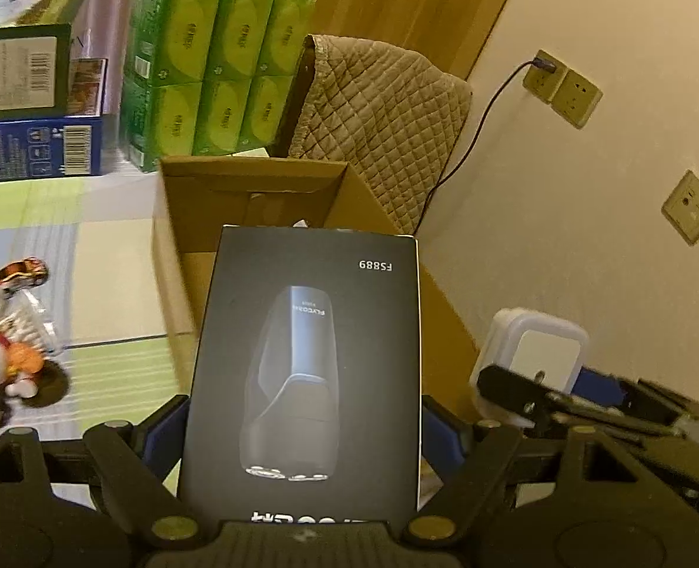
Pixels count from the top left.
camera range to point (671, 272): 58.8 centimeters
point (321, 330) or point (84, 314) in front: Point (321, 330)
point (564, 423) distance to camera: 15.6 centimeters
distance point (564, 423) to point (321, 330): 10.6 centimeters
point (101, 4) depth from viewpoint: 102.9 centimeters
